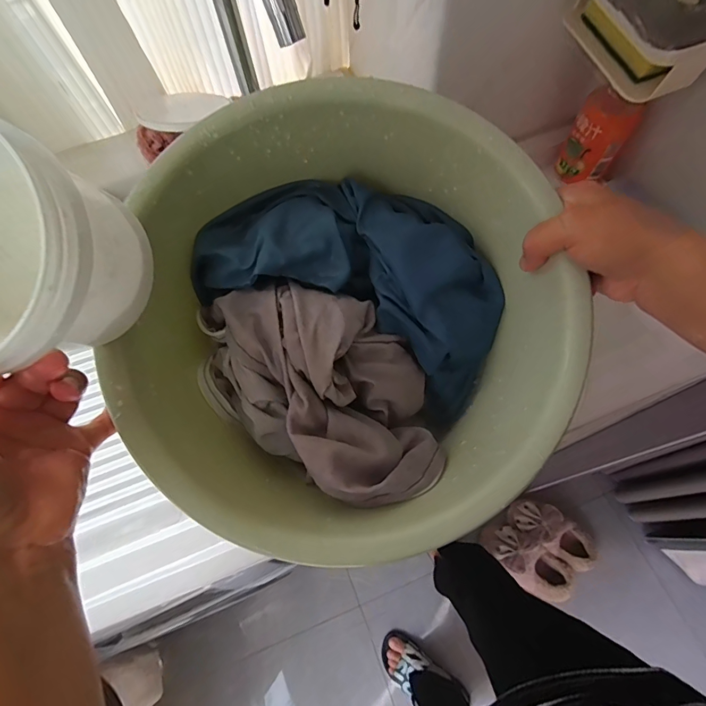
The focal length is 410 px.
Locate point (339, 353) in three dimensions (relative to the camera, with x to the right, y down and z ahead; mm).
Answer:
(-10, 1, 300)

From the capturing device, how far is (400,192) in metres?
0.39

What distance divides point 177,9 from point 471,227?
0.50 m

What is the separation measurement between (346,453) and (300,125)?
0.866ft

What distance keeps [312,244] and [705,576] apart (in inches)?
54.76

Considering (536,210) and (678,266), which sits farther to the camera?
(536,210)

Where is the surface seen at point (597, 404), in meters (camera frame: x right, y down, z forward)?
(0.424, 0.089, 0.710)

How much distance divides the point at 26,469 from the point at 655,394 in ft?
2.51

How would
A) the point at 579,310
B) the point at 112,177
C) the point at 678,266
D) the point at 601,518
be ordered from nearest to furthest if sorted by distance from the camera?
the point at 678,266
the point at 579,310
the point at 112,177
the point at 601,518

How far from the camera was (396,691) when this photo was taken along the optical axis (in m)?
1.07

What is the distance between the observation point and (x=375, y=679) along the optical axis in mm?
1100

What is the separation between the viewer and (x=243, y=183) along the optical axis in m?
0.36

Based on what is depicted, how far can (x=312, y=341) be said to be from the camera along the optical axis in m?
0.30

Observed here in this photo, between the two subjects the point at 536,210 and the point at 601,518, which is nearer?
the point at 536,210

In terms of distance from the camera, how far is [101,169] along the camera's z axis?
0.66m

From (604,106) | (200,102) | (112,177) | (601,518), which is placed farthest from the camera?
(601,518)

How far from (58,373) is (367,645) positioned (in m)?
1.23

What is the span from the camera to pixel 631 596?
1.18 m

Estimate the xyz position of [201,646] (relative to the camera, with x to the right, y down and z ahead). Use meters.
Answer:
(-0.429, 0.831, 1.158)

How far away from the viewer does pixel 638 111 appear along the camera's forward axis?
1.538 ft

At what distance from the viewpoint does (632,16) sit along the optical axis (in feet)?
1.17

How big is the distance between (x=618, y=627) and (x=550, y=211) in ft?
4.49

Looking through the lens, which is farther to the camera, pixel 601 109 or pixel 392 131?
pixel 601 109
